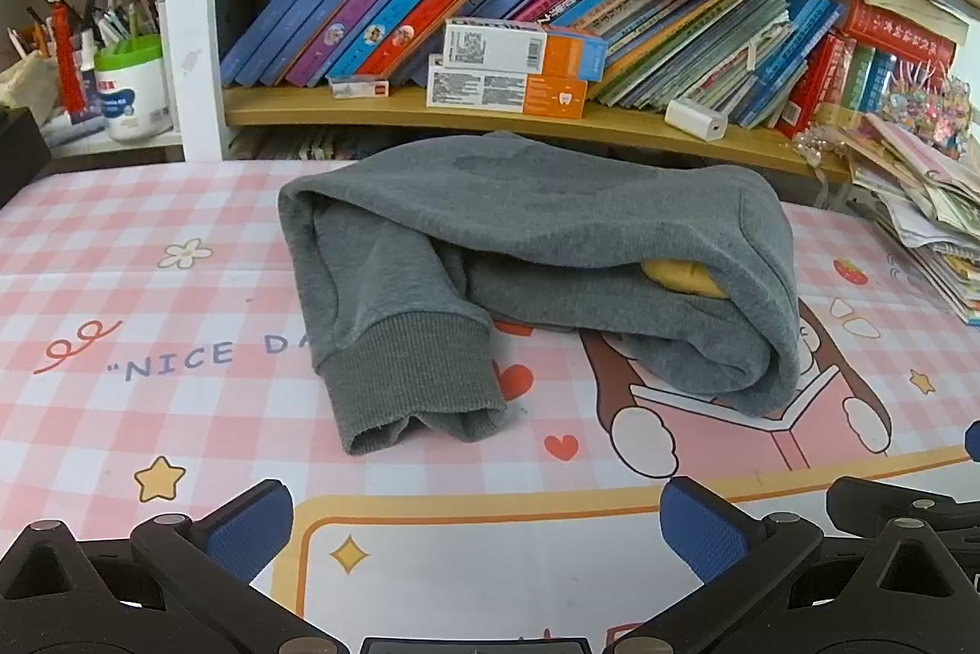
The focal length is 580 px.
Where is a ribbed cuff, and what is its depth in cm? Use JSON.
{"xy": [419, 364], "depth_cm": 25.5}
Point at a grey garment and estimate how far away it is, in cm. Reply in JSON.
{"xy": [427, 236], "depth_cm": 30.2}
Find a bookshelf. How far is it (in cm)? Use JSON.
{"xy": [631, 129], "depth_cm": 50.7}
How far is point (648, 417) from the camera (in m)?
0.289
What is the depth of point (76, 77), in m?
0.417
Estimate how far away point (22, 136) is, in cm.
42.0
